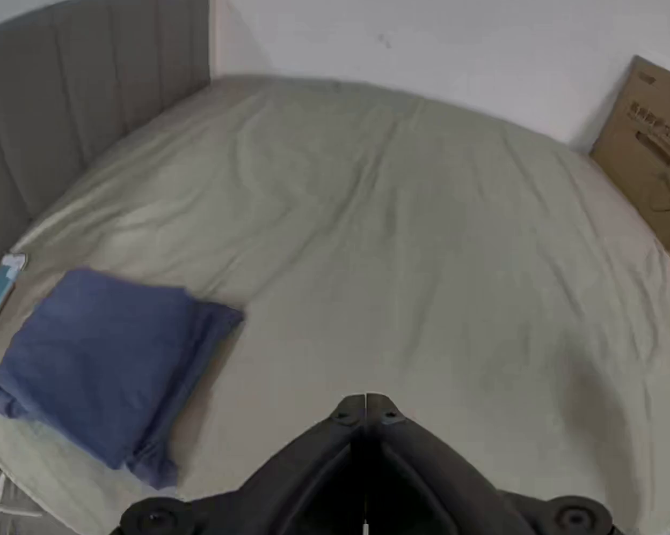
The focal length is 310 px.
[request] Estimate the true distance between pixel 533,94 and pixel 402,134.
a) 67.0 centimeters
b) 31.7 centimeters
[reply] a
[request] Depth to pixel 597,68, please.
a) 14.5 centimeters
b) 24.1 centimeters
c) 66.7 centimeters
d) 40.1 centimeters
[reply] c
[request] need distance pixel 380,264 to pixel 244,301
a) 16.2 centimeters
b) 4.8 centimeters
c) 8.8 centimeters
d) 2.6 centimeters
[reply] a
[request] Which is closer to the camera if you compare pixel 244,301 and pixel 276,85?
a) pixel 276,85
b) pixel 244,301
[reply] b
